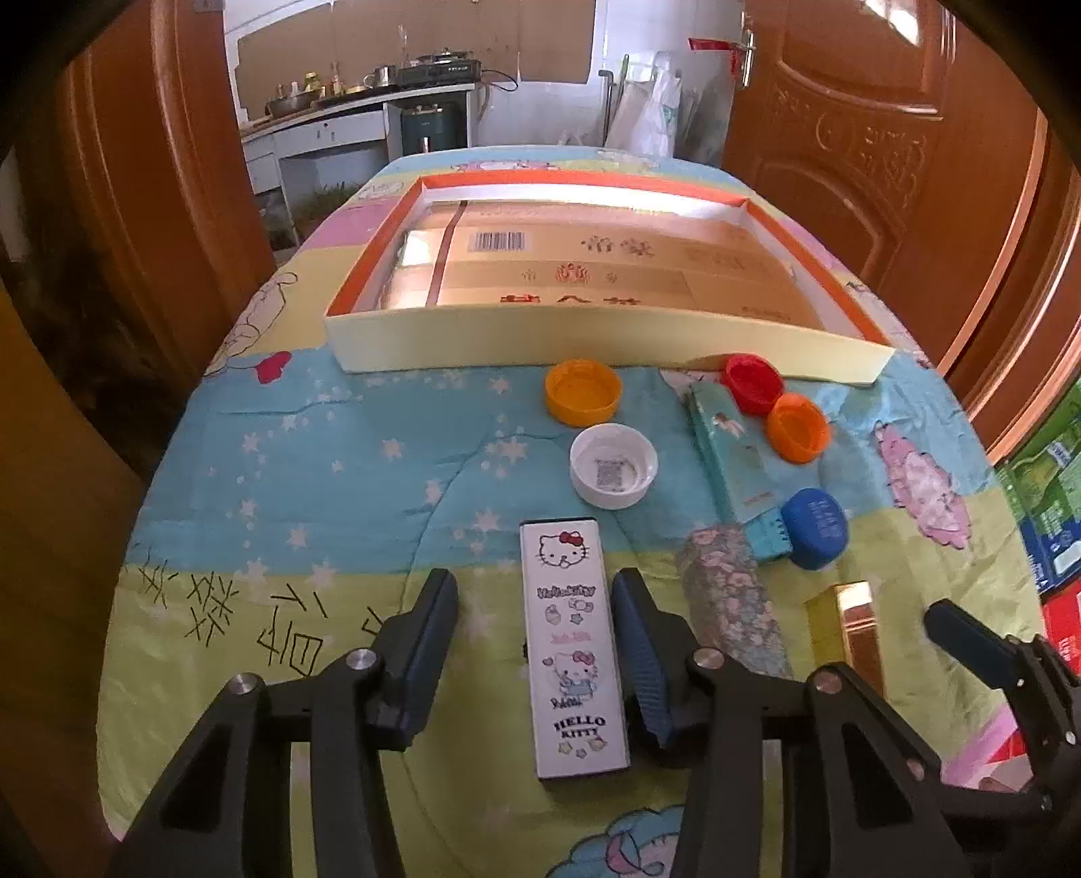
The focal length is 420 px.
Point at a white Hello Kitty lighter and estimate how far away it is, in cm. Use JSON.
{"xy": [580, 733], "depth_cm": 9.1}
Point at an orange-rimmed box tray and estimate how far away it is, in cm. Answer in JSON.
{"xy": [482, 266], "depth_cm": 22.5}
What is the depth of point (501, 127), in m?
1.443
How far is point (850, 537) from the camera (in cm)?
13.3
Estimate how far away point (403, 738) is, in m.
0.065
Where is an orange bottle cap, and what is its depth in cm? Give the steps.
Position in the image: (583, 392)
Endpoints: (545, 393), (621, 393)
Apparent size = 621 - 545 = 76 px
Actual size: about 3.1 cm
Distance from the camera = focal length * actual size / apparent size = 420 * 3.1 / 76 = 17.1 cm
